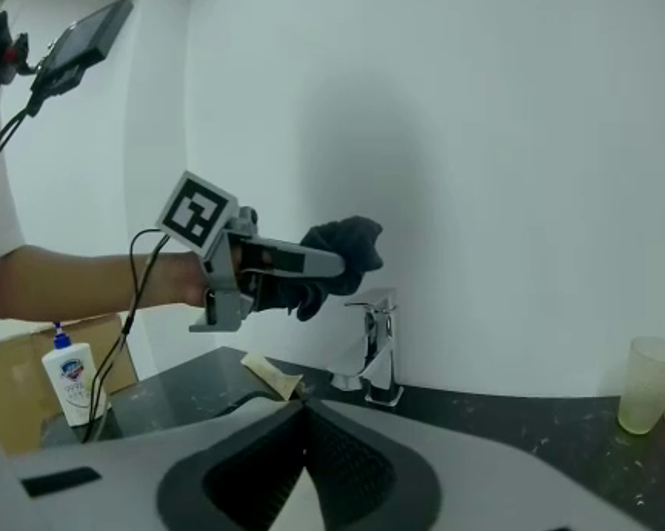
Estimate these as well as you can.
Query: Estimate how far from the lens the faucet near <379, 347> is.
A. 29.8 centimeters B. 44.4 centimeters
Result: A
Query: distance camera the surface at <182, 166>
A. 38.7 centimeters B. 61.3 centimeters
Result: B
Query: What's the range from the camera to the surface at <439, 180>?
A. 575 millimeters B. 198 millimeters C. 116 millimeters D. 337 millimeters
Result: D
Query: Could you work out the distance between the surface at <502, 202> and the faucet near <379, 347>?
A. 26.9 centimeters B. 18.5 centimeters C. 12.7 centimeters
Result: A
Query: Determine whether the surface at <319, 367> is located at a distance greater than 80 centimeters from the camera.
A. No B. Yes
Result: A
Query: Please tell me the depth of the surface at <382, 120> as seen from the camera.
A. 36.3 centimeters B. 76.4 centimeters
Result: A
